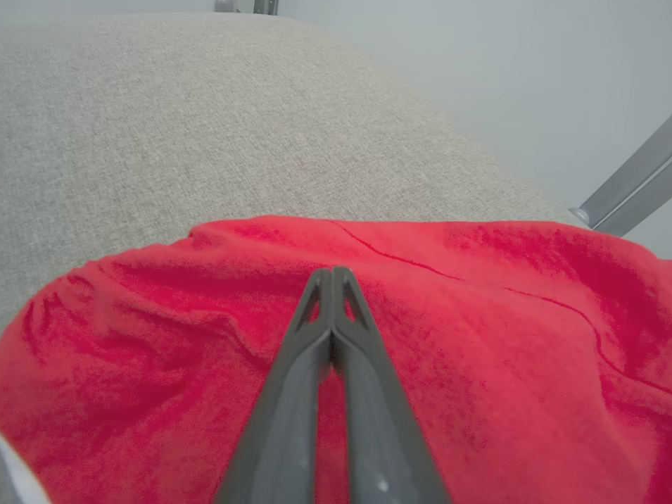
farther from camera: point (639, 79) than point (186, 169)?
Yes.
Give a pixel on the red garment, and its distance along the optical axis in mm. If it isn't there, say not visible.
(501, 336), 109 mm
